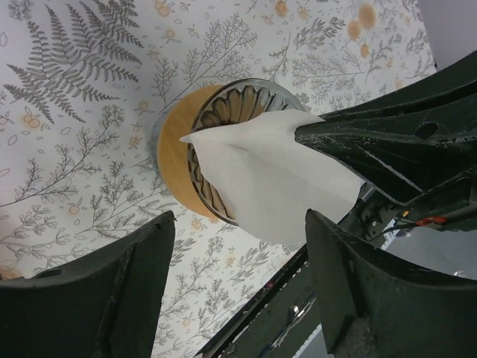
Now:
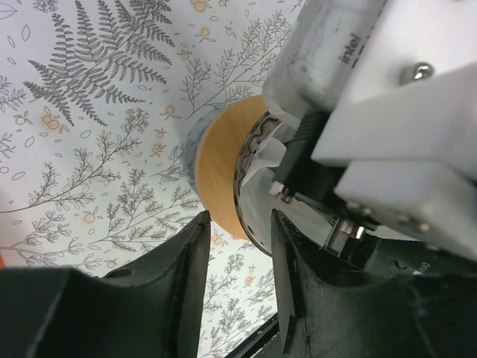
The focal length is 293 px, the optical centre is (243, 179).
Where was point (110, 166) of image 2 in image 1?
[91, 160]
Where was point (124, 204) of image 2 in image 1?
[107, 195]
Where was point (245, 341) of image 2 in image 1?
[232, 321]
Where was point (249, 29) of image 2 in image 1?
[210, 30]
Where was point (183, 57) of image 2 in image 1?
[152, 57]
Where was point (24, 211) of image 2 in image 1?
[10, 206]
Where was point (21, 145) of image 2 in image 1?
[5, 143]
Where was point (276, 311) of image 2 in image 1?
[257, 289]
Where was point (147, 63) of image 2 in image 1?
[119, 64]
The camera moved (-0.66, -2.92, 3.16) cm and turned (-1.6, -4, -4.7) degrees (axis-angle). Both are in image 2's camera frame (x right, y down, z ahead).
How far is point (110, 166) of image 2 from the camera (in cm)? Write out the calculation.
Same point in image 1: (91, 160)
Lens distortion: small
Without the rotation = (91, 160) rotated by (1.6, 4, 4.7) degrees = (118, 141)
Parallax in y = 141 - 166 = -25 px
Pixels from centre = 141 - 179 = -38 px
Depth = (focal length * move down - pixels from centre * move ahead) / parallax = (293 * (-2.92) - (-38) * 3.16) / (-25) = (-855.56 - (-120.08)) / (-25) = -735.48 / (-25) = 29.4 cm
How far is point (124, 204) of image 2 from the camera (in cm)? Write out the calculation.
Same point in image 1: (107, 195)
Lens distortion: small
Without the rotation = (107, 195) rotated by (1.6, 4, 4.7) degrees = (131, 176)
Parallax in y = 176 - 204 = -28 px
Pixels from centre = 176 - 179 = -3 px
Depth = (focal length * move down - pixels from centre * move ahead) / parallax = (293 * (-2.92) - (-3) * 3.16) / (-28) = (-855.56 - (-9.48)) / (-28) = -846.08 / (-28) = 30.2 cm
